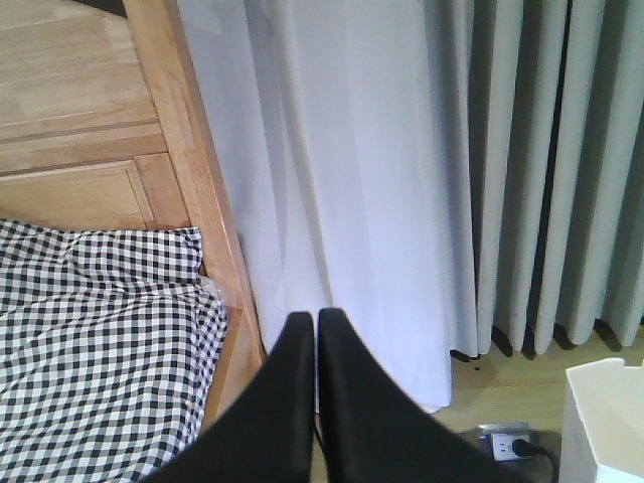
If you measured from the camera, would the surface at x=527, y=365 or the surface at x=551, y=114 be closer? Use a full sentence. Between the surface at x=527, y=365 and the surface at x=551, y=114, the lens is nearest to the surface at x=551, y=114.
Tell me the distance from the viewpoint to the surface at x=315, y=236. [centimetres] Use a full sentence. From the viewpoint of this photo, the surface at x=315, y=236 is 98.1 cm away.
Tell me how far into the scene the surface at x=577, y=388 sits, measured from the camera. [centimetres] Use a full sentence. The surface at x=577, y=388 has a depth from the camera of 66.5 cm.
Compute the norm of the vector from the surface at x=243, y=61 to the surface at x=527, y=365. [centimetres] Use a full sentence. The direct distance between the surface at x=243, y=61 and the surface at x=527, y=365 works out to 103.1 cm.
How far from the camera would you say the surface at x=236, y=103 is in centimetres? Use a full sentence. The range from the camera to the surface at x=236, y=103 is 94.7 cm.
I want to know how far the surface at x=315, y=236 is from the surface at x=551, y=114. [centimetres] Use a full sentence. The 3D distance between the surface at x=315, y=236 and the surface at x=551, y=114 comes to 52.0 cm.
